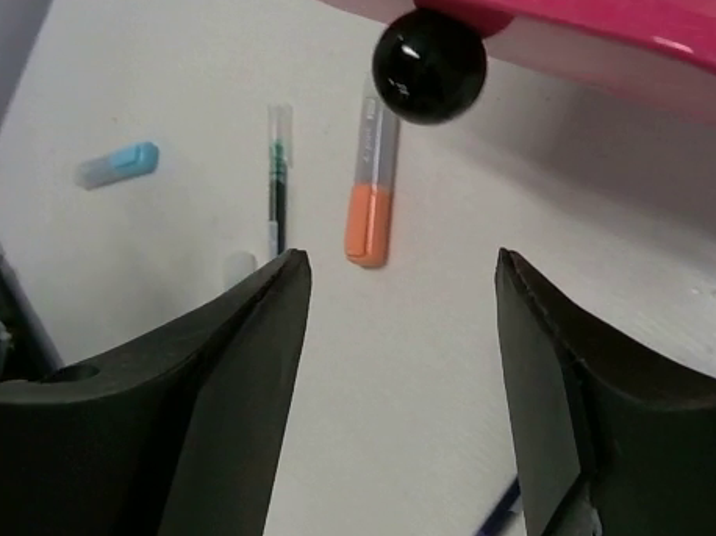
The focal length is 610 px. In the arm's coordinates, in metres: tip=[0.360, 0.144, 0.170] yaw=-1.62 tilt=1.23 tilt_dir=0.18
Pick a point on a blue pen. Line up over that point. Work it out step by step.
Blue pen: pixel (507, 510)
Spot straight below the gripper: (607, 312)
Gap right in the picture ≈ -0.055 m
Gap up in the picture ≈ -0.089 m
Picture right, in the arm's axes = (cos(yaw), sin(yaw)) = (cos(-1.62), sin(-1.62)) = (-0.049, -0.999)
Picture up, in the arm's axes = (-sin(yaw), cos(yaw)) = (0.999, -0.049)
Move = gap right × picture right + gap up × picture up = -0.055 × (-0.049, -0.999) + (-0.089) × (0.999, -0.049) = (-0.086, 0.059) m
Target = tip + move = (0.360, 0.144) + (-0.086, 0.059) = (0.274, 0.203) m
Length of the move = √((-0.086)² + 0.059²) = 0.104 m
Lined up to begin with (within 0.02 m)? 0.104 ≥ 0.02, so no
